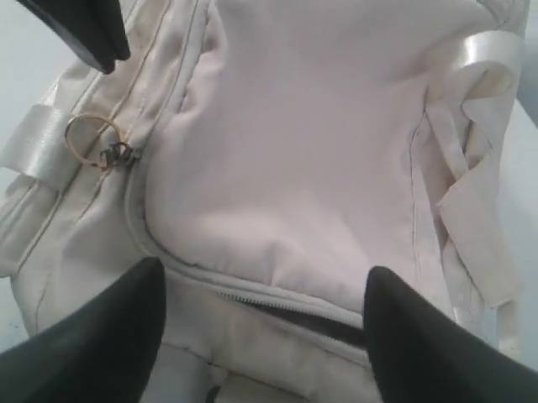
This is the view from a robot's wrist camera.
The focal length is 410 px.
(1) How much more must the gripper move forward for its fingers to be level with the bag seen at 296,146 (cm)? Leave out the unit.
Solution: 17.0
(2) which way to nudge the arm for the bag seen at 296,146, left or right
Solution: right
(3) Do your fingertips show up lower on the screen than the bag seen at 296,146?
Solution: yes
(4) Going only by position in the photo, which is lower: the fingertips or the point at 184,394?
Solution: the point at 184,394
